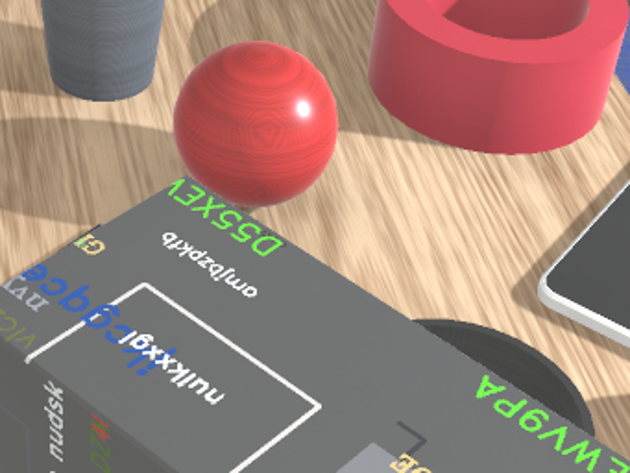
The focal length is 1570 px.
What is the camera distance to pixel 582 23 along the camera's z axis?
0.69m

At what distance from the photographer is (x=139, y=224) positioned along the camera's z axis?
327 mm

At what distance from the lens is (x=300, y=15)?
76.3cm

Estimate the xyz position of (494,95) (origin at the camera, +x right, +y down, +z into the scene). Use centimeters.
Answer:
(7.6, -6.0, 67.3)

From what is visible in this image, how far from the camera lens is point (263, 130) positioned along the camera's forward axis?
0.60 meters

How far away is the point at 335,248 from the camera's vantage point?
63.3cm

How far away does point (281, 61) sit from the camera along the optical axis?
24.15 inches

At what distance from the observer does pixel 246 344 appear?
30.3 cm

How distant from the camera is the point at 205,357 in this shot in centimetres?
30.0

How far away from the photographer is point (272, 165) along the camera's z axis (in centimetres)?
60.8
